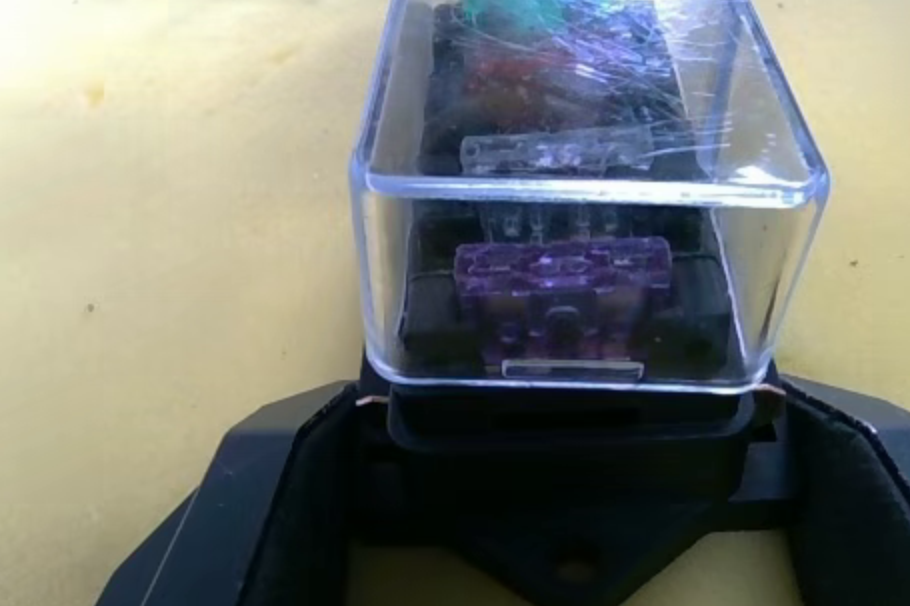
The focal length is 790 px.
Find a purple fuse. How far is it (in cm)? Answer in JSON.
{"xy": [565, 299], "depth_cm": 7.4}
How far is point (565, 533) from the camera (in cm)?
8.2
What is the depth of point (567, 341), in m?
0.075
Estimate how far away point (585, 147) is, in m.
0.076
